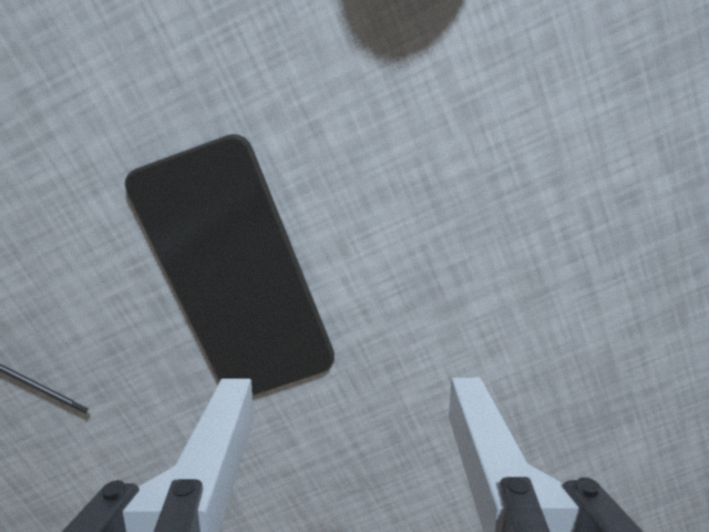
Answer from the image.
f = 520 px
Input: For this image, determine the depth of the phone near (232,263). Answer in centimeters.
Output: Its depth is about 29.2 centimetres.
Input: For this image, determine the depth of the spot at (386,170). Answer in centimeters.
Output: Its depth is about 28.7 centimetres.
Input: For this image, determine the depth of the spot at (492,283). Answer in centimeters.
Output: Its depth is about 31.0 centimetres.
Input: For this image, determine the depth of the spot at (309,261). Answer in centimeters.
Output: Its depth is about 30.2 centimetres.
Input: For this image, determine the depth of the spot at (657,11). Answer in centimeters.
Output: Its depth is about 26.7 centimetres.
Input: For this image, determine the depth of the spot at (357,159). Answer in centimeters.
Output: Its depth is about 28.4 centimetres.
Input: Depth reading at the spot at (186,369) in centimeters?
Output: The depth is 32.1 centimetres.
Input: Could you estimate how far the spot at (421,314) is from the camera in centimeters?
Output: Depth: 31.5 centimetres.
